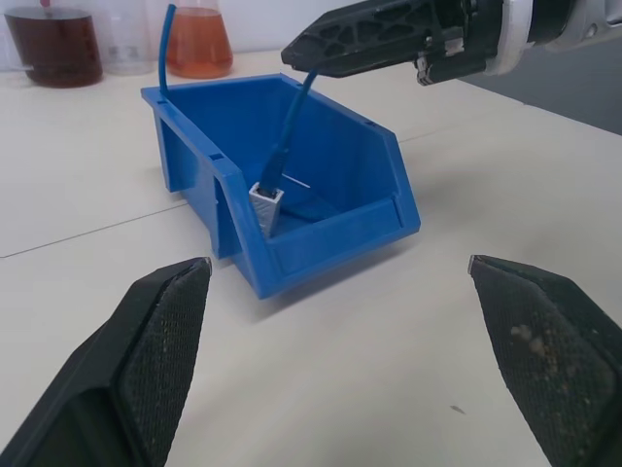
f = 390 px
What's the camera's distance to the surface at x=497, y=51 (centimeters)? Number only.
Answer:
18.8
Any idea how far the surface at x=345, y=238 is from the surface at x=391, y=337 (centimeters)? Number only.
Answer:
6.5
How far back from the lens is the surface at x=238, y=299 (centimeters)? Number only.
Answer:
24.2
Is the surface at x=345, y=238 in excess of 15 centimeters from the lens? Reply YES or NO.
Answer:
YES.
